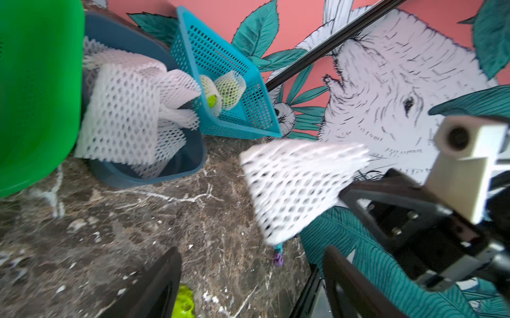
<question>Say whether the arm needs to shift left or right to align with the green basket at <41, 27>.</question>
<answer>From what I can see, left.</answer>
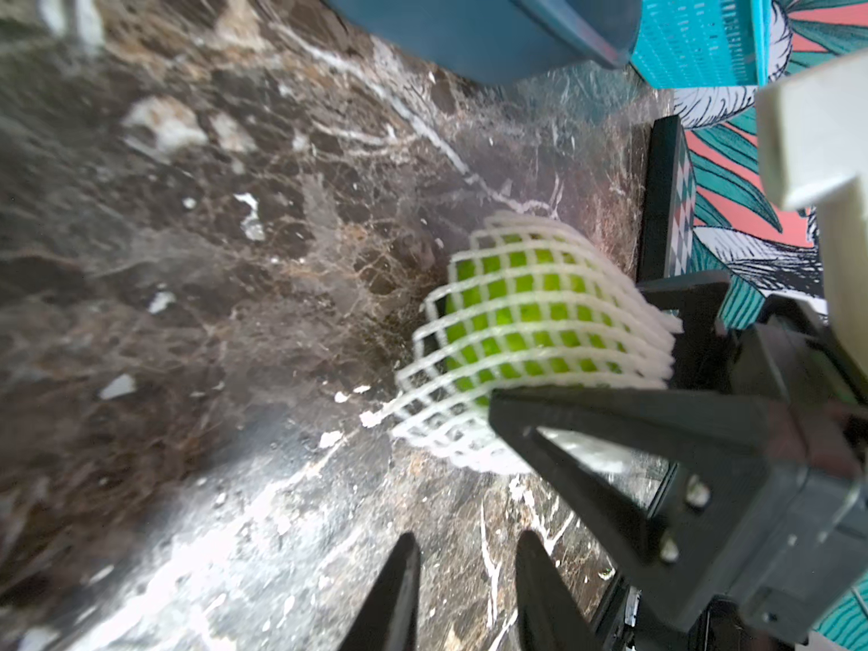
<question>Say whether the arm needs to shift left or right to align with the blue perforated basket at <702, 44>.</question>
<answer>From what I can see, right.</answer>
